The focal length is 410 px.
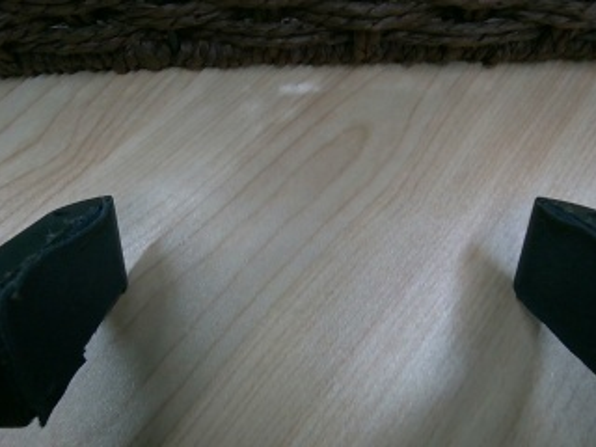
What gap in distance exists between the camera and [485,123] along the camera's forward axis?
0.390 ft

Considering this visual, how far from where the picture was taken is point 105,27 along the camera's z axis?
0.364ft

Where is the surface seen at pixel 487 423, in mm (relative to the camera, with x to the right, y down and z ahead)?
(41, 44, 89)

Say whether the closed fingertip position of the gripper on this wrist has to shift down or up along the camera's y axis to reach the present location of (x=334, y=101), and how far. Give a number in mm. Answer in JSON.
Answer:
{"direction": "up", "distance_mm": 38}

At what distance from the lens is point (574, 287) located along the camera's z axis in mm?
74

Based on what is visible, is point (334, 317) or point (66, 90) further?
point (66, 90)

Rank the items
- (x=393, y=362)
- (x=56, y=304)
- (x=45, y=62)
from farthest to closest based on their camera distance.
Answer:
(x=45, y=62), (x=393, y=362), (x=56, y=304)

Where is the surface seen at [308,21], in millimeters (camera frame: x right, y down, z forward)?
(3, -57, 114)

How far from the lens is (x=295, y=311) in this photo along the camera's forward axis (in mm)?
97

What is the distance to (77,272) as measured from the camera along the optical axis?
0.07 meters

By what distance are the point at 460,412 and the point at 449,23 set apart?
10.3cm

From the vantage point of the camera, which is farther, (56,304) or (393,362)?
(393,362)

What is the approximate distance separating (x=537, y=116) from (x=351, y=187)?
0.06m

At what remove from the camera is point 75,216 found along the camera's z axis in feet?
0.24

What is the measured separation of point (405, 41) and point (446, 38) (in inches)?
0.47

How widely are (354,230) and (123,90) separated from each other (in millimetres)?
80

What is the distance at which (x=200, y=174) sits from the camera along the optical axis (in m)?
0.11

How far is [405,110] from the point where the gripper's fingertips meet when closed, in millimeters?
43

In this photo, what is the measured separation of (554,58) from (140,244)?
13.7 centimetres

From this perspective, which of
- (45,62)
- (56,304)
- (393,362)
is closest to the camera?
(56,304)

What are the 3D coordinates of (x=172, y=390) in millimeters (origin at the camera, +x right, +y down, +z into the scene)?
(-28, 37, 90)

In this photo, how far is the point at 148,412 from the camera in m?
0.09

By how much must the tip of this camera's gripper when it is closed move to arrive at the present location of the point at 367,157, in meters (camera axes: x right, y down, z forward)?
(0.012, -0.021, 0.002)

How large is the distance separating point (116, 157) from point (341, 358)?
0.08m

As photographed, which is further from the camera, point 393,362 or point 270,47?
point 270,47

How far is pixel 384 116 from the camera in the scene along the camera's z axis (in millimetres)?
119

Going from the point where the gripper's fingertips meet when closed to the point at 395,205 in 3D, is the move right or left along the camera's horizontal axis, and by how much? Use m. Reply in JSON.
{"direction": "right", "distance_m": 0.018}
